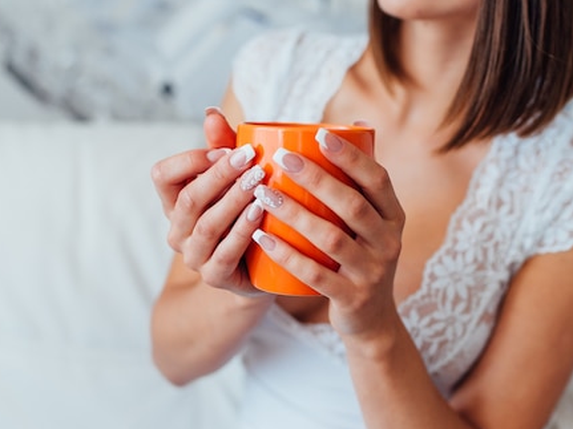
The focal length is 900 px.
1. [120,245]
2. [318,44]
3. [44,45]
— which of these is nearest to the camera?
[318,44]

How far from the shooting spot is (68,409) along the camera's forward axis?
1.38 m

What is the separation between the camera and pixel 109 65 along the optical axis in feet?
6.05

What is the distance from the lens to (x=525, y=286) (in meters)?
1.11

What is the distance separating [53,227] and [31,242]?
0.05 metres

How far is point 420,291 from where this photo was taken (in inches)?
42.8

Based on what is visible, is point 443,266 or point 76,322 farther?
point 76,322

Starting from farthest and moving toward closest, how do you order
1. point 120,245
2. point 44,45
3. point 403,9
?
point 44,45 > point 120,245 > point 403,9

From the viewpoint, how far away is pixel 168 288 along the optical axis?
3.69 feet

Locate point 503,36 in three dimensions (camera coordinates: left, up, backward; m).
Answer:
(-0.25, 0.21, -1.05)

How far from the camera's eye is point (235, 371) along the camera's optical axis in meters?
1.49

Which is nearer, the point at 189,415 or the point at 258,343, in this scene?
the point at 258,343

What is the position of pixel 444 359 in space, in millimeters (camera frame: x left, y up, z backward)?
(-195, -179, -1112)

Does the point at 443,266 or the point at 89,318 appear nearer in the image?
the point at 443,266

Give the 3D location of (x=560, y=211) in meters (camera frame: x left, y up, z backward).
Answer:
(-0.34, 0.00, -1.12)

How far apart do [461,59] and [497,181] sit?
0.53 ft

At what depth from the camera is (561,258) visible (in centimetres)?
110

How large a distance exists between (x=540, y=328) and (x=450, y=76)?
34 cm

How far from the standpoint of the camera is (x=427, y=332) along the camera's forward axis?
43.1 inches

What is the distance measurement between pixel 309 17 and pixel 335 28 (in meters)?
0.06

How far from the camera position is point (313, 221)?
701mm

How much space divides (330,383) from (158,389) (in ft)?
1.40

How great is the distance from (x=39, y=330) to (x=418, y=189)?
26.3 inches
